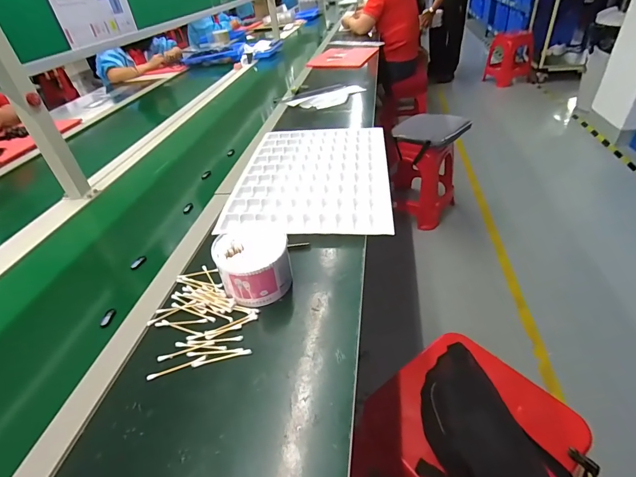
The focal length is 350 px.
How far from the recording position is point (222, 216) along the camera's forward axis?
698mm

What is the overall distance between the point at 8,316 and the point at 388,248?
3.899 feet

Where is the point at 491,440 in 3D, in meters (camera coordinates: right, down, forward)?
(0.267, 0.310, 0.548)

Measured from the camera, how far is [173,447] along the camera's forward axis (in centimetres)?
37.6

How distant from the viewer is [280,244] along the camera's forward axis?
20.19 inches

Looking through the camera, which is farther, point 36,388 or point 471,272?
point 471,272

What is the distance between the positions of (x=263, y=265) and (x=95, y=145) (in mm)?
2098

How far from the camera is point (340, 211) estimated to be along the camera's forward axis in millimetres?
679

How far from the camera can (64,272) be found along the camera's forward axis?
0.880 metres

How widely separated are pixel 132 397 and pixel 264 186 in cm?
46.9

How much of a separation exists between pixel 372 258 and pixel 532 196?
1.574 meters

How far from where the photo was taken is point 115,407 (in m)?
0.418

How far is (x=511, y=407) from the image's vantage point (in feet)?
2.146

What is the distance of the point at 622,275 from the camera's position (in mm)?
1724

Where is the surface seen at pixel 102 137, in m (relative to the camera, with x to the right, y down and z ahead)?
(-1.284, -0.600, 2.094)

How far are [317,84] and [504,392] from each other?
1.516 m

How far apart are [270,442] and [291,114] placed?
1039mm

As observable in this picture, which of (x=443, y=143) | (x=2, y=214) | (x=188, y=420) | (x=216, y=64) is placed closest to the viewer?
(x=188, y=420)

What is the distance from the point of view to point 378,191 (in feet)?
2.360

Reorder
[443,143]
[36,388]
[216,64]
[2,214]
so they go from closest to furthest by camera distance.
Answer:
[36,388] → [2,214] → [443,143] → [216,64]

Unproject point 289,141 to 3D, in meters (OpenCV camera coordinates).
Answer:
(-0.078, -0.266, 0.966)

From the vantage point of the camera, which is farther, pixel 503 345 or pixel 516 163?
pixel 516 163

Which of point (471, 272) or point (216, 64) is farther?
point (216, 64)
